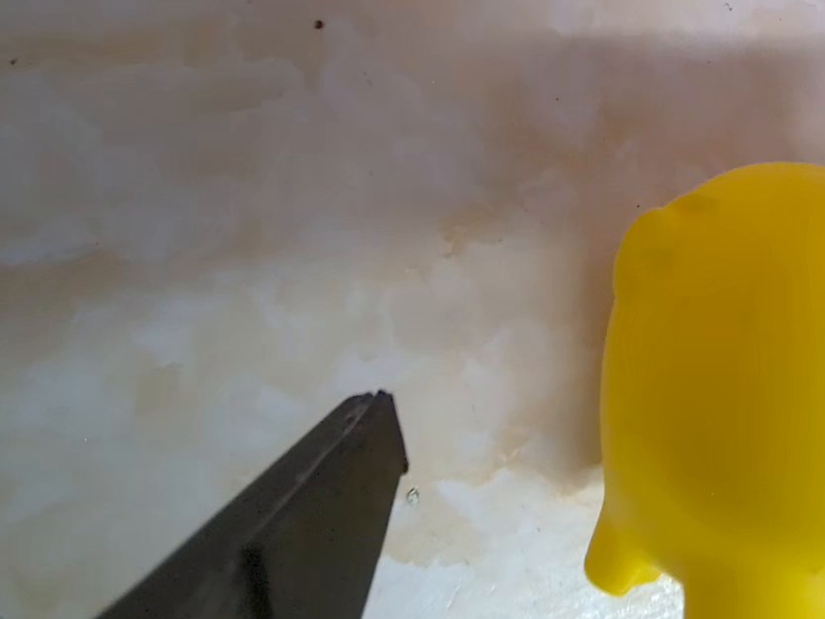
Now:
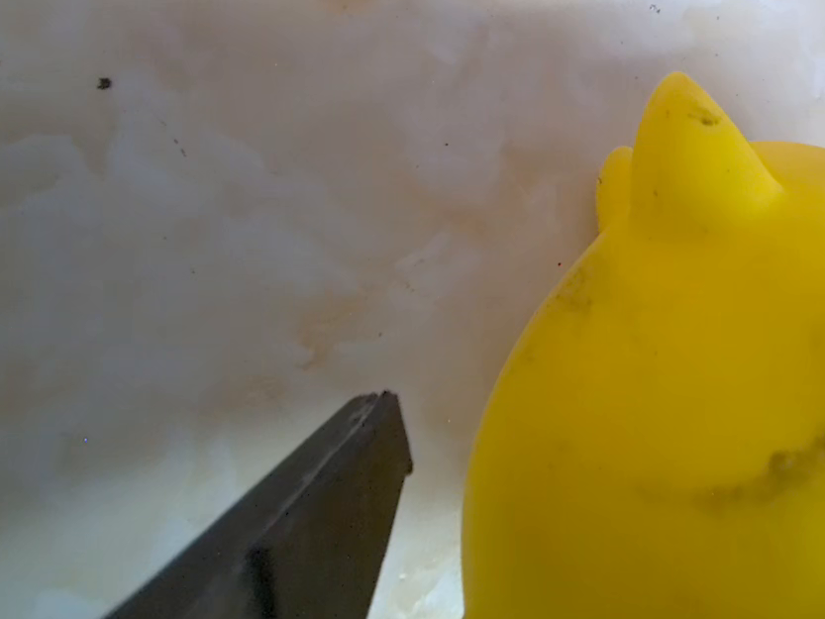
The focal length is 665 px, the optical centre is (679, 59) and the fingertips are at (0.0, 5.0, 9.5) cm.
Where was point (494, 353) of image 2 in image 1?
[584, 268]
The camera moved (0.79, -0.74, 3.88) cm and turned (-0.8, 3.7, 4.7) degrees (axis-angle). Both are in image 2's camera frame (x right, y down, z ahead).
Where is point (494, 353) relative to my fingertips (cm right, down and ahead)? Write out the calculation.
Same point in image 1: (584, 268)
Lens distortion: small
Without the rotation = (584, 268) rotated by (0.8, -3.7, -4.7) degrees = (558, 269)
Parallax in y = 269 − 353 = -84 px
Pixels from centre = 269 − 59 = 210 px
Depth = (focal length × move down − pixels from centre × move ahead) / parallax = (665 × (-0.74) − 210 × 3.88) / (-84) = (-492.1 − 814.8) / (-84) = -1306.9 / (-84) = 15.6 cm
Right of the camera ≈ -4.3 cm
Down from the camera ≈ 6.5 cm
From the fingertips = (right, down, depth) − fingertips = (-4.3, 6.5, 15.6) − (0.0, 5.0, 9.5) = (-4.3, 1.5, 6.1) cm
Would the fingertips close on that exact spot? no
